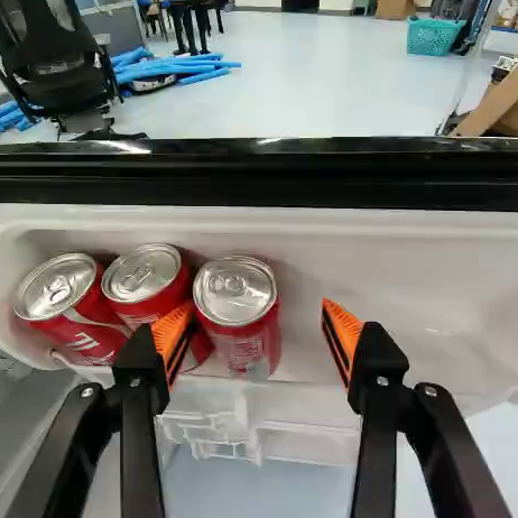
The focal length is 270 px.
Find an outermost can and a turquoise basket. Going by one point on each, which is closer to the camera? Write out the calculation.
Outermost can: pixel (237, 299), depth ≈ 16.3 cm
Turquoise basket: pixel (431, 36), depth ≈ 287.3 cm
Depths: 16.3 < 287.3
Answer: outermost can
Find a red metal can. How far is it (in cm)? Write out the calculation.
Pixel: (59, 298)
Edge pixels: (53, 339), (101, 274)
Span in pixels = √((101 − 53)² + (339 − 274)²) = 81 px
Physical span ≈ 5.2 cm
Distance from the camera = focal length × physical span / span in pixels = 270 × 5.2 / 81 = 17.3 cm
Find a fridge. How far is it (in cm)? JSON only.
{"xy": [461, 243], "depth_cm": 16.1}
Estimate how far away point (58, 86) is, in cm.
140.4
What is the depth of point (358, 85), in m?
2.497
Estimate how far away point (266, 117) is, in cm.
214.1
